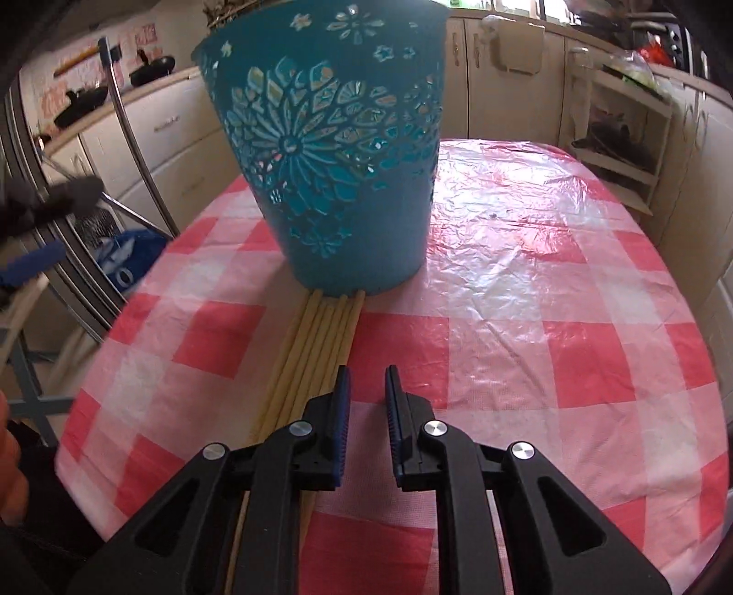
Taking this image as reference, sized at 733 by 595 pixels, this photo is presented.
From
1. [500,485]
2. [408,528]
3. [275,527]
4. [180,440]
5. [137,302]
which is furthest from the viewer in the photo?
[137,302]

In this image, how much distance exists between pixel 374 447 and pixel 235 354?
0.315ft

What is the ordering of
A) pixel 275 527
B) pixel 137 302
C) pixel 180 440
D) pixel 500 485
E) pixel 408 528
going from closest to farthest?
pixel 275 527 → pixel 500 485 → pixel 408 528 → pixel 180 440 → pixel 137 302

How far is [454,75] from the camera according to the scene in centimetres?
79.7

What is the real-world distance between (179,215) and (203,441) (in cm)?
127.4

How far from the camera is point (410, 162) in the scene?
4.41 inches

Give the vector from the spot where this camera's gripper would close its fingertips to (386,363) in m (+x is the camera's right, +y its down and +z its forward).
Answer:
(0.008, -0.009, 0.010)

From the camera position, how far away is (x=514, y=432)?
105mm

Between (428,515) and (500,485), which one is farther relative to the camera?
(428,515)

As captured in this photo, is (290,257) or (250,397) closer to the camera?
(250,397)

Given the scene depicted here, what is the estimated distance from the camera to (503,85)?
0.752 meters

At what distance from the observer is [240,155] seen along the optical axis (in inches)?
4.28

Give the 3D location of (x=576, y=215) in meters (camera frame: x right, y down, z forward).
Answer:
(0.194, -0.086, 0.200)

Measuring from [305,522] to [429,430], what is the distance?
0.069 meters

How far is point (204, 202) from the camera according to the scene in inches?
45.06

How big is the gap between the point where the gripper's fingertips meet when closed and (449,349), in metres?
0.044

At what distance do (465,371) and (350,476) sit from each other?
7.2cm

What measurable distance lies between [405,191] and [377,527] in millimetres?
147

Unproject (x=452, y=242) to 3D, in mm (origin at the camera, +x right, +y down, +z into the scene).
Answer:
(61, -47, 193)

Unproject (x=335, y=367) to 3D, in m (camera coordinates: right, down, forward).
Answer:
(-0.016, 0.030, 0.139)

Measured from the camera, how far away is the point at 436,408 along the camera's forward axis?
4.71 inches

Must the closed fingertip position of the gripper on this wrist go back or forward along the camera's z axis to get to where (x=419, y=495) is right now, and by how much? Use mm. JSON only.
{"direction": "back", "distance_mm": 35}

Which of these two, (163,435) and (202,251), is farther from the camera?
(202,251)

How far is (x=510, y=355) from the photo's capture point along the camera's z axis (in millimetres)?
130

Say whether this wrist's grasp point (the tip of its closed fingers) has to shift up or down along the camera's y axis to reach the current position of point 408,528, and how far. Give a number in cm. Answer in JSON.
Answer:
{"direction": "down", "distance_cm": 5.0}

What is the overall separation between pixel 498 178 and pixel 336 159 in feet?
0.746

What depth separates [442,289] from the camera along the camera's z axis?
16.7 cm
